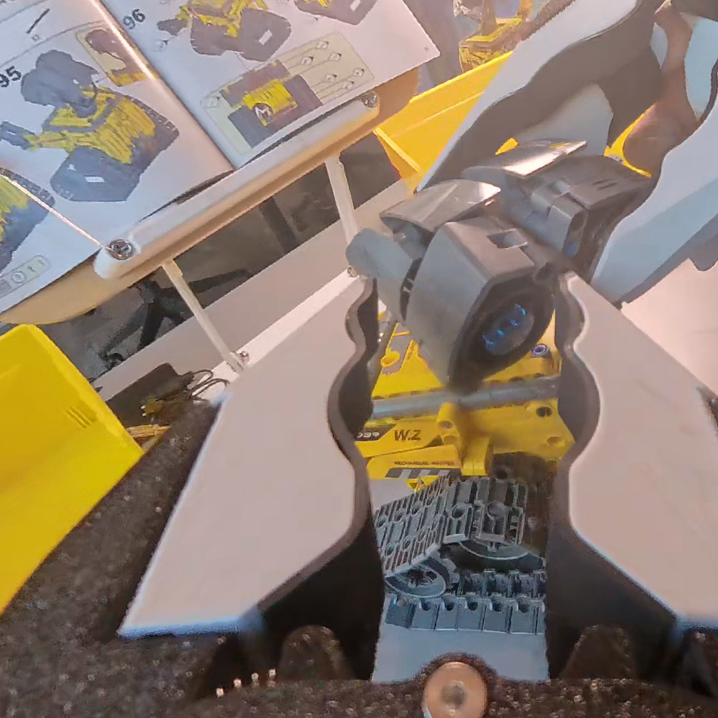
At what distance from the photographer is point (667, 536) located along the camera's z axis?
6.6 cm

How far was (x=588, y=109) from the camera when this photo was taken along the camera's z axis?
0.188 metres

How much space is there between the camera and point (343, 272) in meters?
0.584

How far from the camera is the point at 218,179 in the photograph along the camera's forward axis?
0.367 metres

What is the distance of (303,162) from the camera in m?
0.391

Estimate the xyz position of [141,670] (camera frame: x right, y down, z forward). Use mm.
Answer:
(-21, 32, 65)

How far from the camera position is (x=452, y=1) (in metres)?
0.619

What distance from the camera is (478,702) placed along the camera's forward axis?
2.06 inches

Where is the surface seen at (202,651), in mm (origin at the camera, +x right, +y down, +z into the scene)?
(-15, 30, 65)

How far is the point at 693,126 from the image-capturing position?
0.621 ft

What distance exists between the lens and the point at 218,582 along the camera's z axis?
2.82 inches
